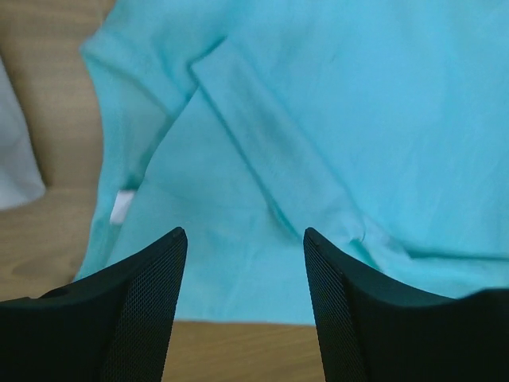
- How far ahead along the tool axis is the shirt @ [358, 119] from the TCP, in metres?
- About 0.113 m.
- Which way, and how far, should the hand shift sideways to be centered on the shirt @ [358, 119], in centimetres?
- For the shirt @ [358, 119]: 8.3 cm right.
